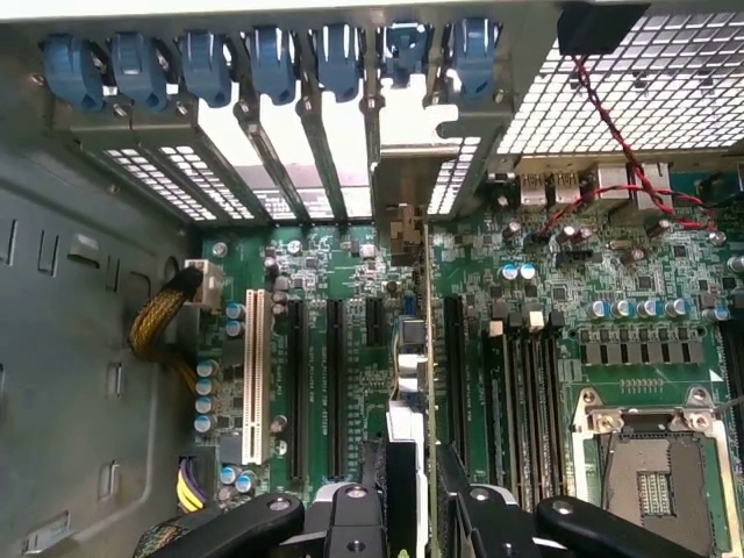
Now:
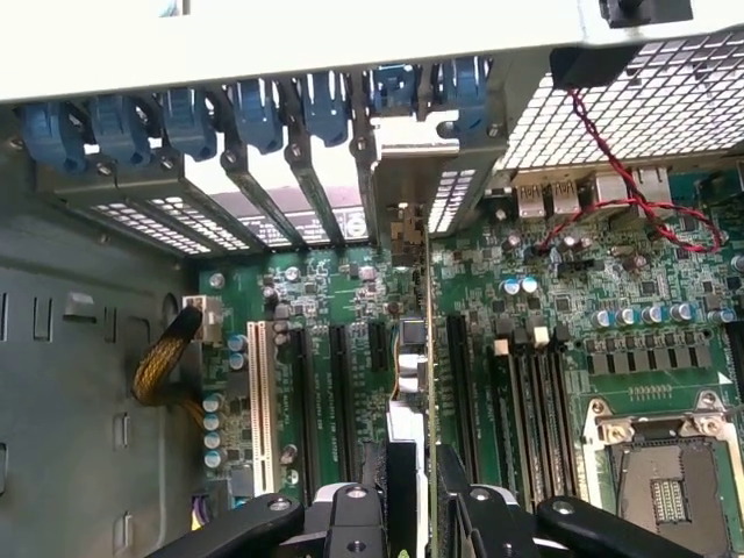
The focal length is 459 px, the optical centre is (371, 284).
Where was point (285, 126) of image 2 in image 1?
[298, 80]
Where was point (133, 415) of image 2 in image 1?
[127, 366]
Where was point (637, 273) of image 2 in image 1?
[634, 268]
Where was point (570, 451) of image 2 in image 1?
[558, 438]
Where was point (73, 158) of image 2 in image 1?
[92, 96]
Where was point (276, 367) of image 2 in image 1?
[271, 338]
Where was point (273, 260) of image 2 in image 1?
[277, 234]
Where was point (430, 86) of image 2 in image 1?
[441, 50]
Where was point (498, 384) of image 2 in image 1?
[491, 366]
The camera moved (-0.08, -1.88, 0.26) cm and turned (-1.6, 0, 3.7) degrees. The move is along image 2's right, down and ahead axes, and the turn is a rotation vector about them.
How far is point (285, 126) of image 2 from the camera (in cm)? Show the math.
Same point in image 1: (298, 80)
Lens distortion: small
Without the rotation = (298, 80) rotated by (1.6, 0, -3.7) degrees = (283, 70)
Shift in y = 70 - 126 = -56 px
Pixels from centre = 70 - 284 = -214 px
Depth = (focal length · move down - pixels from centre · move ahead) / shift = (459 · (-1.88) - (-214) · 0.26) / (-56) = (-862.92 - (-55.64)) / (-56) = -807.28 / (-56) = 14.4 cm
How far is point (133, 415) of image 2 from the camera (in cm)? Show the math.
Same point in image 1: (127, 366)
Lens distortion: small
Without the rotation = (127, 366) rotated by (1.6, 0, -3.7) degrees = (134, 368)
Shift in y = 368 - 415 = -47 px
Pixels from centre = 368 - 284 = 84 px
Depth = (focal length · move down - pixels from centre · move ahead) / shift = (459 · (-1.88) - 84 · 0.26) / (-47) = (-862.92 - 21.84) / (-47) = -884.76 / (-47) = 18.8 cm
